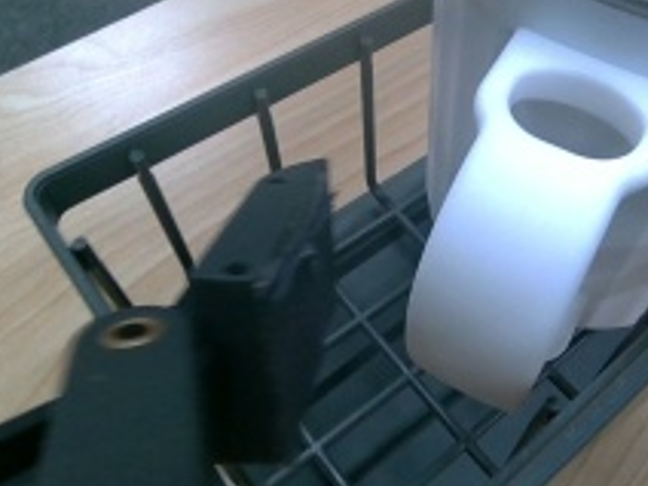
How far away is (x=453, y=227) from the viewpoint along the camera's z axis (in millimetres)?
85

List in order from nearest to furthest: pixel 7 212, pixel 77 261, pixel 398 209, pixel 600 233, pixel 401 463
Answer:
1. pixel 600 233
2. pixel 77 261
3. pixel 401 463
4. pixel 398 209
5. pixel 7 212

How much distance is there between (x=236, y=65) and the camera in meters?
0.290

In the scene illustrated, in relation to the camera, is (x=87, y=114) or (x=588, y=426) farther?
(x=87, y=114)

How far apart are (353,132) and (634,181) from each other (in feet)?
0.627

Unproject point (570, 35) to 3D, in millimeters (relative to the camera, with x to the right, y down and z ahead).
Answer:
(35, -29, 88)

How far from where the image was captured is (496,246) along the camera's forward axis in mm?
82

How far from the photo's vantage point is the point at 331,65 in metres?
0.150

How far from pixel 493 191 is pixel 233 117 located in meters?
0.077

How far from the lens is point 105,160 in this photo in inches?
5.23

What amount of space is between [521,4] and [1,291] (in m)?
0.207

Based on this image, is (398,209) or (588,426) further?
(398,209)

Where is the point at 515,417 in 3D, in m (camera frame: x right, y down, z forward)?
(0.053, 0.049, 0.181)

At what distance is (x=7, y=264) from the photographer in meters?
0.247

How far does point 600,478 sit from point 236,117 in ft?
0.473

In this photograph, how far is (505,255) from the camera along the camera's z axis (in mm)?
81

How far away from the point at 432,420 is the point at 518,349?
0.342 feet

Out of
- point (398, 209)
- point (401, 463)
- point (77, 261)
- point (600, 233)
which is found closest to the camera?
point (600, 233)

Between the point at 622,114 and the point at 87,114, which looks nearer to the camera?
the point at 622,114

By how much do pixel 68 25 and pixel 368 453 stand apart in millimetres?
1352

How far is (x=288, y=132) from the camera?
0.267m

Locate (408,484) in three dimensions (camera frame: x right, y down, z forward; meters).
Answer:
(0.023, 0.063, 0.176)

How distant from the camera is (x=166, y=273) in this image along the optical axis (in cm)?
23.9
